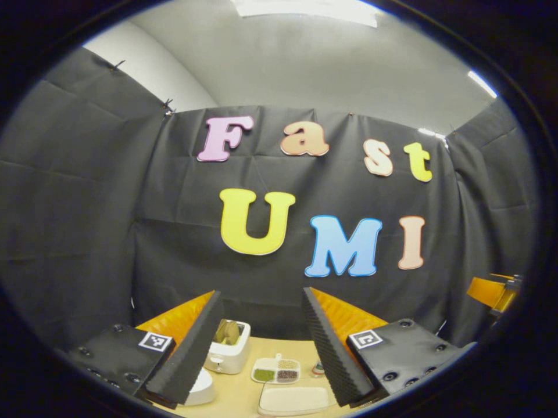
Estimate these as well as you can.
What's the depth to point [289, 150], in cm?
about 74.2 cm
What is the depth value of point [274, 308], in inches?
about 25.3 in
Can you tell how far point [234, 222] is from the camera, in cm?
about 68.5 cm
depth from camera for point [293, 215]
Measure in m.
about 0.702 m
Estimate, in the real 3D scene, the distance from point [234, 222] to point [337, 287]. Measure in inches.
about 19.9 in
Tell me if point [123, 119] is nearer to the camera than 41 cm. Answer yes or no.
no
